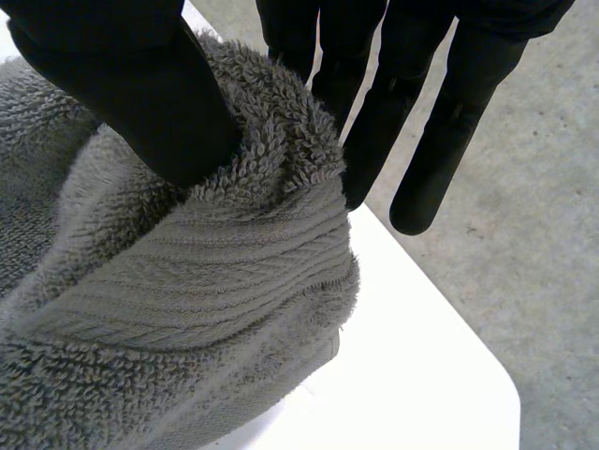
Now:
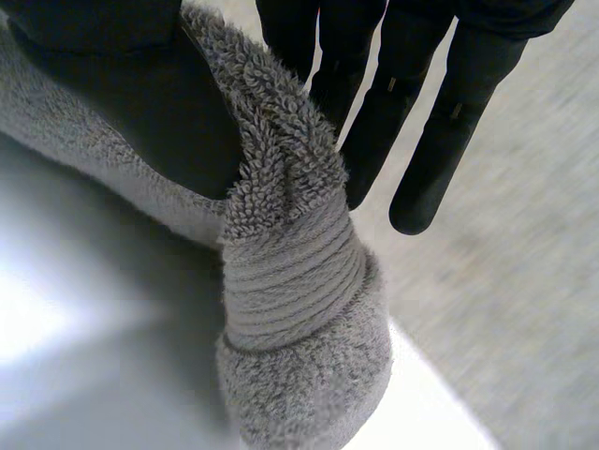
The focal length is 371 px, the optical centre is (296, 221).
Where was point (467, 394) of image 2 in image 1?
[484, 330]
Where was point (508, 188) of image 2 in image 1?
[534, 150]
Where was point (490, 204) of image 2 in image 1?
[515, 165]
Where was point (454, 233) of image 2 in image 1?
[480, 192]
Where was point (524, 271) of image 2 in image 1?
[544, 226]
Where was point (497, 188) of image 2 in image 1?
[523, 150]
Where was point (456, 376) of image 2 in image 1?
[477, 314]
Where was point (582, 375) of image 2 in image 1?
[590, 317]
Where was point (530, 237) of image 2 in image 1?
[551, 196]
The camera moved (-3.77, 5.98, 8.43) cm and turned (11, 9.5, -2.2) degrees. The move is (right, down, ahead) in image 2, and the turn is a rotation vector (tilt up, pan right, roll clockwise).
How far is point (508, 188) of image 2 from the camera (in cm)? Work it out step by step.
In image 1: (534, 150)
Lens distortion: small
Without the rotation = (534, 150) rotated by (-11, -9.5, 2.2) degrees = (453, 232)
Shift in x = 453 - 508 = -55 px
Pixels from centre = 453 - 296 = 157 px
Depth = (focal length × move right - pixels from centre × move ahead) / shift = (371 × (-3.77) - 157 × 8.43) / (-55) = (-1398.67 - 1323.51) / (-55) = -2722.18 / (-55) = 49.5 cm
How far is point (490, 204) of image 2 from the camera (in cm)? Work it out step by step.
In image 1: (515, 165)
Lens distortion: small
Without the rotation = (515, 165) rotated by (-11, -9.5, 2.2) degrees = (438, 245)
Shift in x = 438 - 490 = -52 px
Pixels from centre = 438 - 296 = 142 px
Depth = (focal length × move right - pixels from centre × move ahead) / shift = (371 × (-3.77) - 142 × 8.43) / (-52) = (-1398.67 - 1197.06) / (-52) = -2595.73 / (-52) = 49.9 cm
